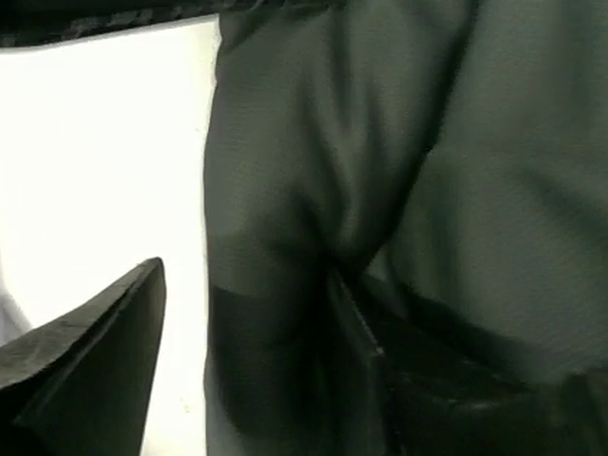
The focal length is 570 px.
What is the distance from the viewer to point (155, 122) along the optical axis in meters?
0.228

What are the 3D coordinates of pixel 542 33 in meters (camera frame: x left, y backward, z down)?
(-0.037, -0.090, -0.031)

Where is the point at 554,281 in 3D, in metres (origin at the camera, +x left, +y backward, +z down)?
(-0.040, -0.095, 0.009)

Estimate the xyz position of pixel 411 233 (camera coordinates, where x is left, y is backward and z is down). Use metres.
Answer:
(-0.022, -0.118, 0.001)

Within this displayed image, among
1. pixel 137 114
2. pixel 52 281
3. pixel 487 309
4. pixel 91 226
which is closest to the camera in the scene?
pixel 487 309

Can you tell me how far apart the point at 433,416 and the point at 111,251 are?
265mm

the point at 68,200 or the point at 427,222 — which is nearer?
the point at 427,222

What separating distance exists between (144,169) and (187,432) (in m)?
0.122

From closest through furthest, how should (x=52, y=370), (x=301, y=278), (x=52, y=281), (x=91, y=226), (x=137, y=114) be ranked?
1. (x=52, y=370)
2. (x=301, y=278)
3. (x=137, y=114)
4. (x=91, y=226)
5. (x=52, y=281)

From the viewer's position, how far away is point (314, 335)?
136mm

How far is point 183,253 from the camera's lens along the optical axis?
0.231 metres

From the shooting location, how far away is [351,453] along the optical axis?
0.329 ft

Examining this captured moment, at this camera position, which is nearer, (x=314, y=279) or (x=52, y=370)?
(x=52, y=370)

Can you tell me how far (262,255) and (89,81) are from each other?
0.635ft

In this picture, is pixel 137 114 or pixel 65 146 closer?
pixel 137 114

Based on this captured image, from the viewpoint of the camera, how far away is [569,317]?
0.308 feet

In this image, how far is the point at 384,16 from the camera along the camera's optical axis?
0.103 metres

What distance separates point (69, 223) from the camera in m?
0.336

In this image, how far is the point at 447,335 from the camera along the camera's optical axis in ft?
0.366

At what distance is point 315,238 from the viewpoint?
0.126m

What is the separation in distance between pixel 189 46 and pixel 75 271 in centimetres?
19.9

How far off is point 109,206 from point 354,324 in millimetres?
211

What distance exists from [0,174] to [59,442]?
44.5cm
